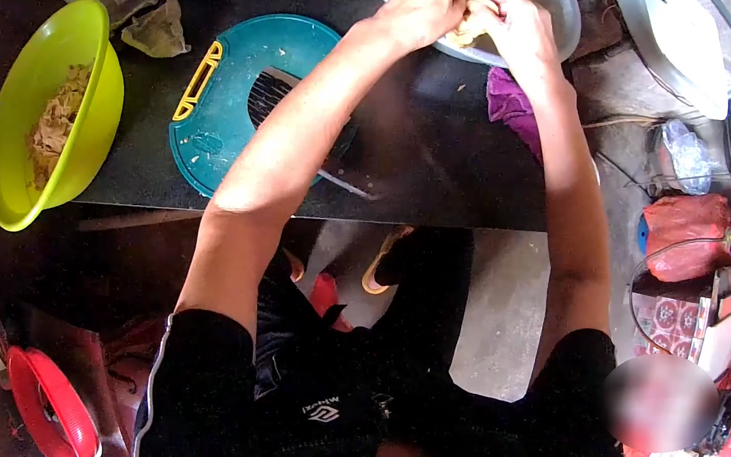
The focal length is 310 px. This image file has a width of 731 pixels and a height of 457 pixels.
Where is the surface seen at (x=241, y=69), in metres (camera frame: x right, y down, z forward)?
(-0.188, -0.233, 0.396)

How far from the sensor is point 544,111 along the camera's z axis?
0.250 m

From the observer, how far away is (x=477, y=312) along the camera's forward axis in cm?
109.5

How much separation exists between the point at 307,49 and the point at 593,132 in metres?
1.390

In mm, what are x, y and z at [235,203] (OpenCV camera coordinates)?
(-111, -21, 250)

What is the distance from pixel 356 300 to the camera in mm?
1059

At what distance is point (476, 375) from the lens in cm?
108.3

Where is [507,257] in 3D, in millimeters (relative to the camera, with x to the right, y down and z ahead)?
(542, 116, 1111)

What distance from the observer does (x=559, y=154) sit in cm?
25.6

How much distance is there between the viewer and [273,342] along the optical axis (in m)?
0.492

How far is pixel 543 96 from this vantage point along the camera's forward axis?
0.243 meters

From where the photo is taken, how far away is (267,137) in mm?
246

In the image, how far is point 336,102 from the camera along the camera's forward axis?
246 millimetres

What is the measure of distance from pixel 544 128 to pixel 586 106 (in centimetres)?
128.4

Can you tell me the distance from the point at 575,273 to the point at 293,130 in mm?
298

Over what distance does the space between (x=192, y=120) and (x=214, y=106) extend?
0.039 m
